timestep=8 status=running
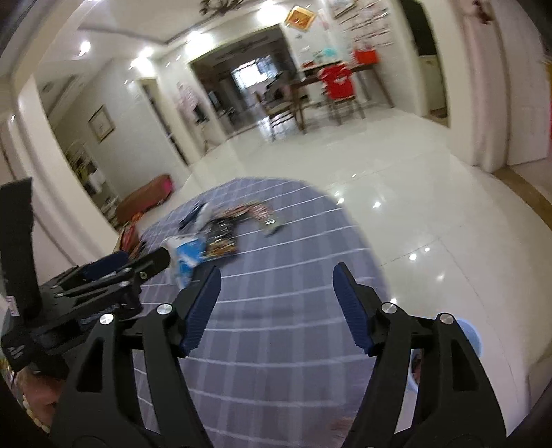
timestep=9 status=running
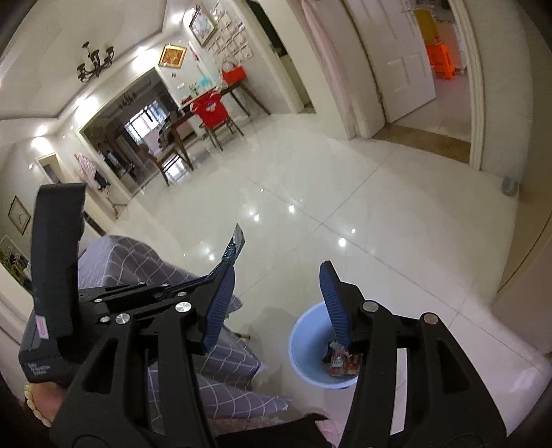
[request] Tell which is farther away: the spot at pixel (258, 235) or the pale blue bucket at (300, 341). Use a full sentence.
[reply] Comparing the spot at pixel (258, 235) with the pale blue bucket at (300, 341), the object at greater depth is the spot at pixel (258, 235).
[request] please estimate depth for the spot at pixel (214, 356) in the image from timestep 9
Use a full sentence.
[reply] Measured from the camera, the spot at pixel (214, 356) in the image from timestep 9 is 298 millimetres away.
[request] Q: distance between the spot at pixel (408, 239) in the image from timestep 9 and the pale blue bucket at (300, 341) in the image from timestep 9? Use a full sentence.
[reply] The real-world distance between the spot at pixel (408, 239) in the image from timestep 9 and the pale blue bucket at (300, 341) in the image from timestep 9 is approximately 605 millimetres.
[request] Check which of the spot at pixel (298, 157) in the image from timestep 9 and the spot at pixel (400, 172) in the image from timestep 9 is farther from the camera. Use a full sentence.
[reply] From the camera's viewpoint, the farther of the spot at pixel (298, 157) in the image from timestep 9 and the spot at pixel (400, 172) in the image from timestep 9 is the spot at pixel (298, 157) in the image from timestep 9.
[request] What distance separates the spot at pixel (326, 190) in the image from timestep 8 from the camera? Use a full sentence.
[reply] From where the picture was taken, the spot at pixel (326, 190) in the image from timestep 8 is about 1516 millimetres away.
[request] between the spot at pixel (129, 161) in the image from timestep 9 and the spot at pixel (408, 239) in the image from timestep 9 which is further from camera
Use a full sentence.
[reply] As for the spot at pixel (129, 161) in the image from timestep 9 and the spot at pixel (408, 239) in the image from timestep 9, the farther away is the spot at pixel (129, 161) in the image from timestep 9.
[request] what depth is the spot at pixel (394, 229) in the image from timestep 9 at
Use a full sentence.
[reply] Measured from the camera, the spot at pixel (394, 229) in the image from timestep 9 is 837 millimetres away.
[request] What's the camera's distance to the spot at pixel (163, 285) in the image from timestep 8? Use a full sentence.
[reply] The spot at pixel (163, 285) in the image from timestep 8 sits 287 millimetres from the camera.
